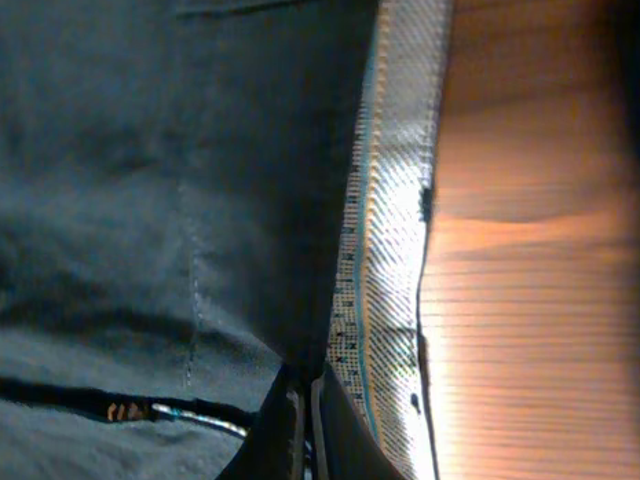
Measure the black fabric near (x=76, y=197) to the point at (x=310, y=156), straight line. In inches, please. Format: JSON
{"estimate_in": 3.6}
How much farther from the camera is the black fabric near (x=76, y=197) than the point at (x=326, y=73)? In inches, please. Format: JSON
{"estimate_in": 1.0}
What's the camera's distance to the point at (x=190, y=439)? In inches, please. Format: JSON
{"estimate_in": 7.4}
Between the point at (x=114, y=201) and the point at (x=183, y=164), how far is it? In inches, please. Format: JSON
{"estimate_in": 1.2}
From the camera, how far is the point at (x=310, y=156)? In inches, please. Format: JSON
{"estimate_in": 5.8}
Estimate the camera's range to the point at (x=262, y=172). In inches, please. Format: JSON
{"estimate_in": 6.0}
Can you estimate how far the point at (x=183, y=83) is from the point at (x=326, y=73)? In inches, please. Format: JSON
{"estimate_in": 1.9}
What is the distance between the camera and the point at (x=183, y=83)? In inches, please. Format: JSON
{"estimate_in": 5.9}
